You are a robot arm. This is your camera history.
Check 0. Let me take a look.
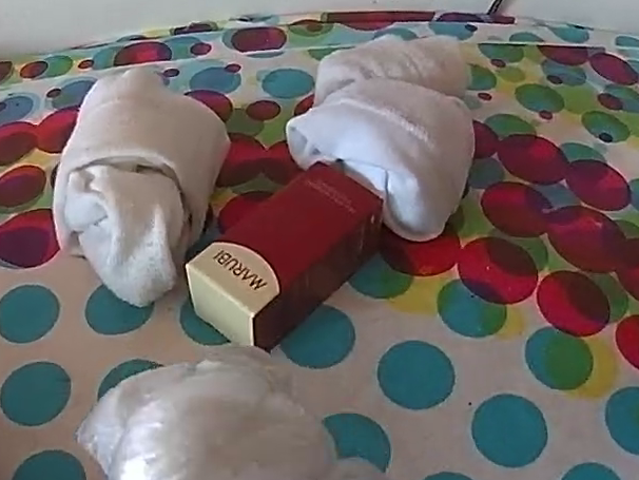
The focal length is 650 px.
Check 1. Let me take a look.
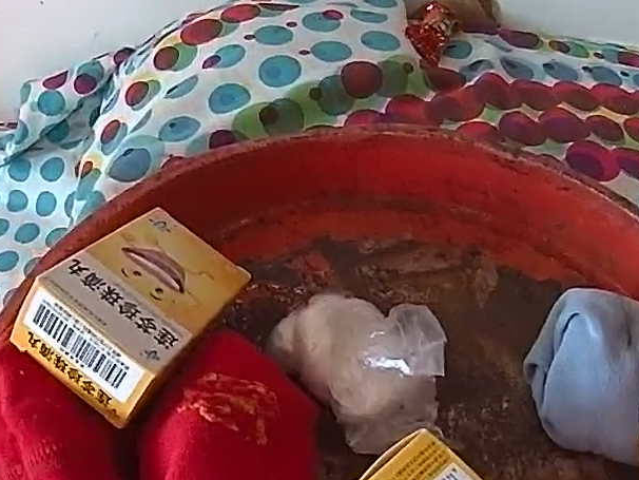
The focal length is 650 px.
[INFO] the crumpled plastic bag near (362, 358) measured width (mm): 65
